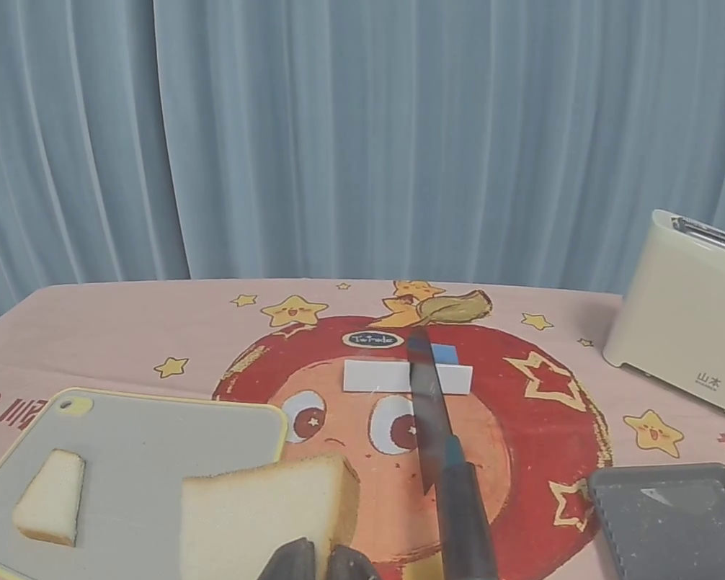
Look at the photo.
<question>What's the camera-distance offset of the surface at x=496, y=246 beyond the knife seen at x=456, y=511?</question>
<answer>Roughly 882 millimetres.</answer>
<question>What's the camera-distance offset of the surface at x=401, y=193 beyond the surface at x=215, y=320?</question>
<answer>Roughly 546 millimetres.</answer>
<question>What's the camera-distance offset of the surface at x=592, y=143 beyond the surface at x=551, y=311?</question>
<answer>Roughly 449 millimetres.</answer>
<question>What's the camera-distance offset of the surface at x=581, y=398 beyond the surface at x=30, y=454?</question>
<answer>Roughly 97 millimetres.</answer>
<question>I'd like to know the distance between the surface at x=592, y=143 and the knife seen at x=456, y=511.</question>
<answer>It comes to 1099 millimetres.</answer>
<question>For the log: distance between the surface at x=551, y=311 and the surface at x=401, y=193?</question>
<answer>Straight line: 599 millimetres.</answer>
<question>I'd like to know the distance between the surface at x=30, y=454 and the surface at x=496, y=246.</question>
<answer>The distance is about 1083 millimetres.</answer>
